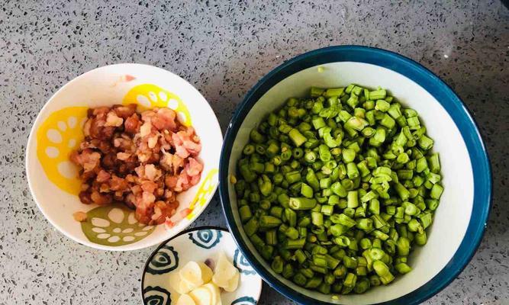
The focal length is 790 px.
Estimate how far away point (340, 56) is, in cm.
47.2
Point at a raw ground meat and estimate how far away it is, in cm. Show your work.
Position in the image: (137, 160)
Edge pixels: (79, 145), (198, 177)
Apparent span = √((198 - 79)² + (177 - 145)²) = 123 px
Actual span ≈ 7.7 cm
Distance = focal length × actual span / apparent span = 790 × 7.7 / 123 = 49.5 cm
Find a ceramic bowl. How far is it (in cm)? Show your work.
Position in the image: (69, 135)
Edge pixels: (44, 214), (191, 85)
Apparent span = √((191 - 44)² + (214 - 85)²) = 196 px
Actual span ≈ 12.1 cm
Distance = focal length × actual span / apparent span = 790 × 12.1 / 196 = 48.8 cm
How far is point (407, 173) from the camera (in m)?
0.477
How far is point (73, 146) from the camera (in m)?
0.497
